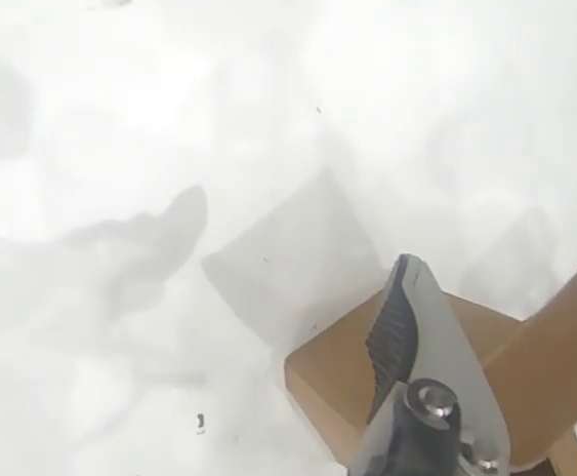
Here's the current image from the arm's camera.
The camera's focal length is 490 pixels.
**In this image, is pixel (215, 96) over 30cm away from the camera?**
no

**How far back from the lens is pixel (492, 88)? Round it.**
about 29cm

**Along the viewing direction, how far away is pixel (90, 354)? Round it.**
about 22cm

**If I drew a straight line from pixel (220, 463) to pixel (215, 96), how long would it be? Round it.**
about 19cm

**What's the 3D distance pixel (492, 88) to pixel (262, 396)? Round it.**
about 20cm

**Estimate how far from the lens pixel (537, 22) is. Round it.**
about 30cm

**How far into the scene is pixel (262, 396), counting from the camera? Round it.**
about 27cm

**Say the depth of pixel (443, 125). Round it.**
about 28cm

